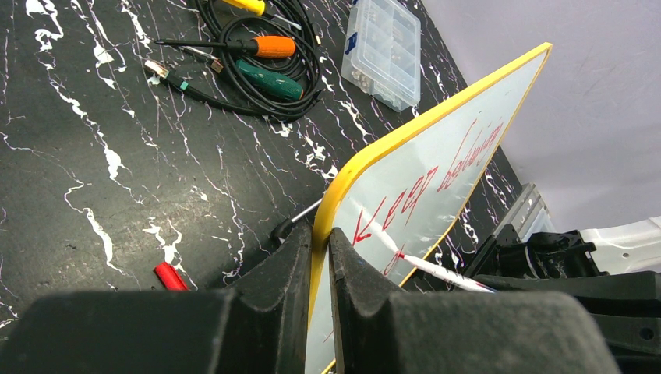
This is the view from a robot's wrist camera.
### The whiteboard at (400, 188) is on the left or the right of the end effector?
right

